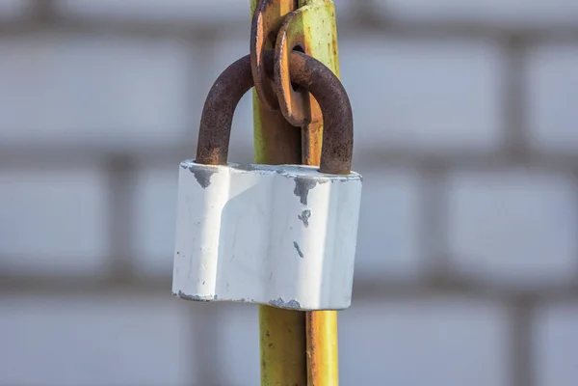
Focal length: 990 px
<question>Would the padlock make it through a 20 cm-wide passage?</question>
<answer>Yep</answer>
